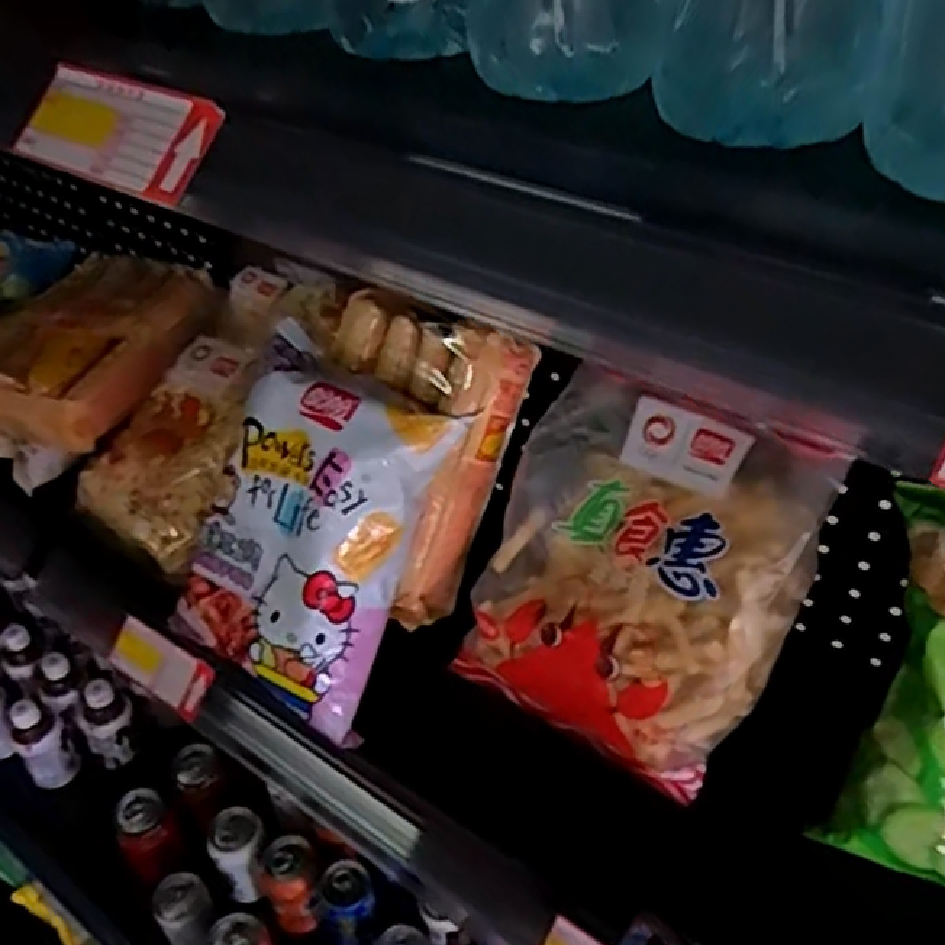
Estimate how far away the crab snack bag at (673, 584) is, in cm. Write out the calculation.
Opposite edges: (707, 409), (578, 738)
Actual size ≈ 21.6 cm
Size in pixels = √((707 - 578)² + (738 - 409)²) = 353 px
Focal length ≈ 920 px
Depth = focal length × actual size / size in pixels = 920 × 21.6 / 353 = 56.3 cm
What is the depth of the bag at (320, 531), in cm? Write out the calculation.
Opposite edges: (286, 322), (340, 743)
Actual size ≈ 27.4 cm
Size in pixels = √((340 - 286)² + (743 - 322)²) = 424 px
Depth = focal length × actual size / size in pixels = 920 × 27.4 / 424 = 59.5 cm
